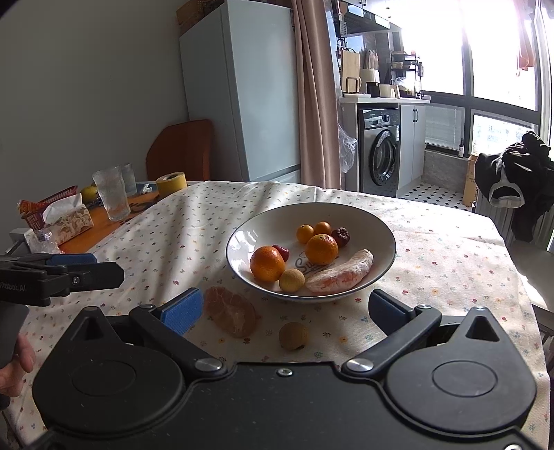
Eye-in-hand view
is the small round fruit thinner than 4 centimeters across Yes
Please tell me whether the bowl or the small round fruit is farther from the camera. The bowl
